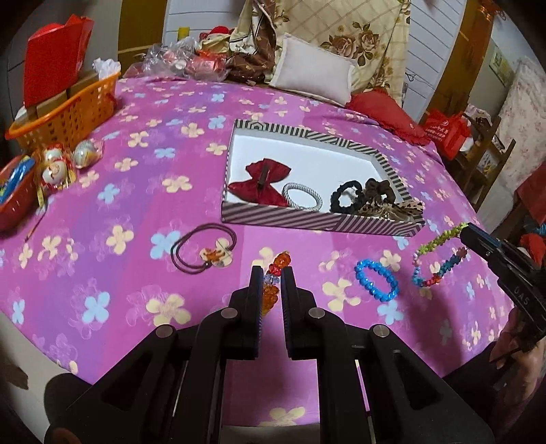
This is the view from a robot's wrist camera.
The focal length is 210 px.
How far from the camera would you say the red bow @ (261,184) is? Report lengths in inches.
Close to 11.0 in.
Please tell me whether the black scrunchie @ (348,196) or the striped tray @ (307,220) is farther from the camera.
The black scrunchie is the farther one.
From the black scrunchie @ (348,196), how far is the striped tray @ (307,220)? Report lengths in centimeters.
Somewhere around 12.8 cm.
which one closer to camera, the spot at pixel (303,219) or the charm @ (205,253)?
The charm @ (205,253) is closer to the camera.
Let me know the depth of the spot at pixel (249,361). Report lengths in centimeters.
Approximately 16.1 cm.
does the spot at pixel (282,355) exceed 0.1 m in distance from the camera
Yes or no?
yes
